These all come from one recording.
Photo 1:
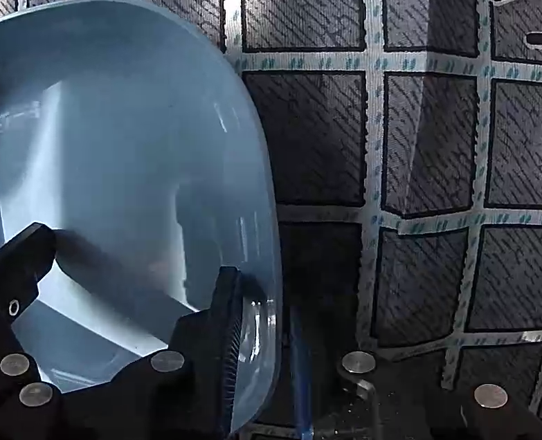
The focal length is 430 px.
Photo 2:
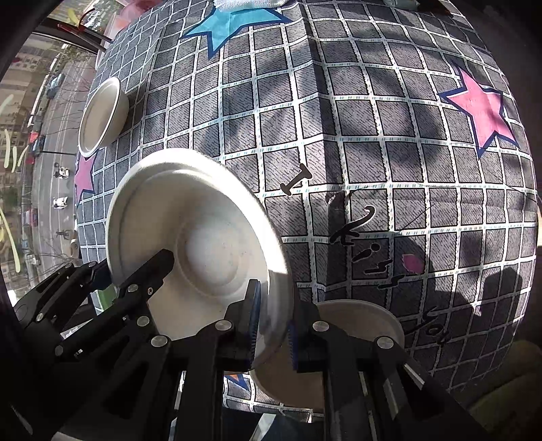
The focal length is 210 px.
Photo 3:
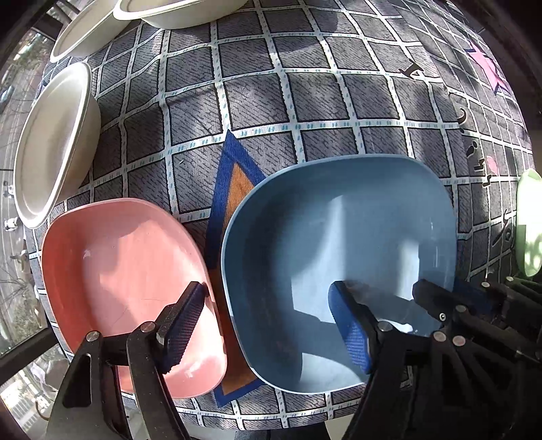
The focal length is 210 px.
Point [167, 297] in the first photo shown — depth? 136 mm
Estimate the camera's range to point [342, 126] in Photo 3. 139 mm
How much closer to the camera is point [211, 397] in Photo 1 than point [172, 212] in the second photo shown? 82 mm
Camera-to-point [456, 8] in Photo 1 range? 103 mm
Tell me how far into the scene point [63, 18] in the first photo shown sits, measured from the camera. 103 mm
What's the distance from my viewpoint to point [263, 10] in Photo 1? 113 mm
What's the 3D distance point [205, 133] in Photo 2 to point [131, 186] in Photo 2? 129 mm
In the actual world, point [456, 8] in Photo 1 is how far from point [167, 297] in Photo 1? 126 mm
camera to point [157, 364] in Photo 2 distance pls 52 mm
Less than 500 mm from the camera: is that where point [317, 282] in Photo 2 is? Yes
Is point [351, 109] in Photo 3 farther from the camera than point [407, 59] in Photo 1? Yes
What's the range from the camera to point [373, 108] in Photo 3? 134 mm
